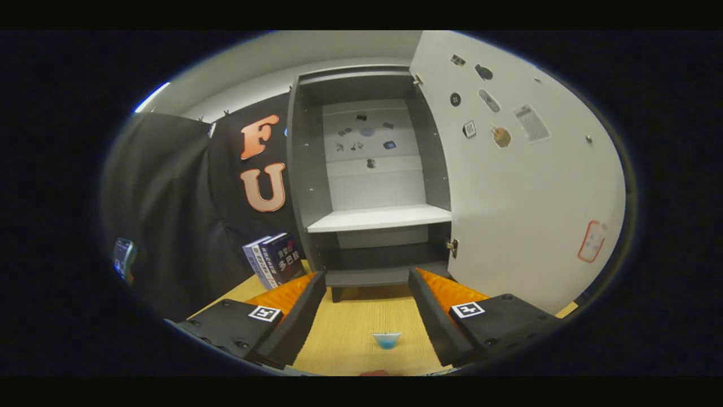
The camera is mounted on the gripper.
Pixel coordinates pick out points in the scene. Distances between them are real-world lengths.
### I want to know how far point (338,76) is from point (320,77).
0.061 metres

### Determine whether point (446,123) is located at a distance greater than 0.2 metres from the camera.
Yes

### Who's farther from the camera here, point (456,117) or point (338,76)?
Point (338,76)

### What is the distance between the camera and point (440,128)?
0.423 metres

